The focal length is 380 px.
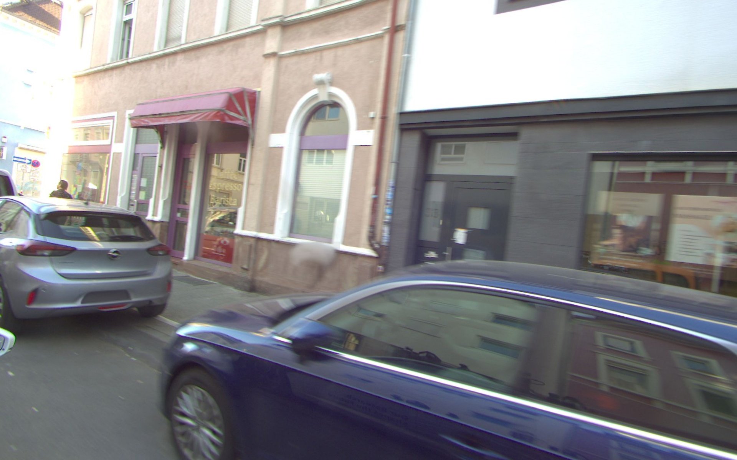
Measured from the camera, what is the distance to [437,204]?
19.1 ft

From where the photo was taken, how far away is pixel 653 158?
168 inches

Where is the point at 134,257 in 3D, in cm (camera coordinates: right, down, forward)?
(-279, 19, 448)

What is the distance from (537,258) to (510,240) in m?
0.41

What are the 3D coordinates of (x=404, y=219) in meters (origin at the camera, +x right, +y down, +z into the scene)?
(0.52, -0.30, 5.71)

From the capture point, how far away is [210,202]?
872cm

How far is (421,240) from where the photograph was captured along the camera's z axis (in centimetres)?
585

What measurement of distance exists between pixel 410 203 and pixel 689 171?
3.29m

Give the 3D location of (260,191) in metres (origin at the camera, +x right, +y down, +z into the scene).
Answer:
(-2.13, -0.93, 7.37)

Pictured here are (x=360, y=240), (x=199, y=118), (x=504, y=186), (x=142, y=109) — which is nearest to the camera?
(x=504, y=186)

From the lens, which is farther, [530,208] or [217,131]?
[217,131]

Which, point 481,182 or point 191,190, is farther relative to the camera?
point 191,190

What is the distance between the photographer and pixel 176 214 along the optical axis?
939cm

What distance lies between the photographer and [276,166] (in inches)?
284

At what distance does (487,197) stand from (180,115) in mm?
6148

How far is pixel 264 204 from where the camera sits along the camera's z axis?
7.39 m

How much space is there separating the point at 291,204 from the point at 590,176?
4.91 metres

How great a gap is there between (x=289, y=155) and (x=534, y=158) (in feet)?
14.2

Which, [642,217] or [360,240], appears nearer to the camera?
[642,217]

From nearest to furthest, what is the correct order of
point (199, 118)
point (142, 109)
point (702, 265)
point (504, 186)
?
point (702, 265) < point (504, 186) < point (199, 118) < point (142, 109)

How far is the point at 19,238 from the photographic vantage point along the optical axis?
394 cm

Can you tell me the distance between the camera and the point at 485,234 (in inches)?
211

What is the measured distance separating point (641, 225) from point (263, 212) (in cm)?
603
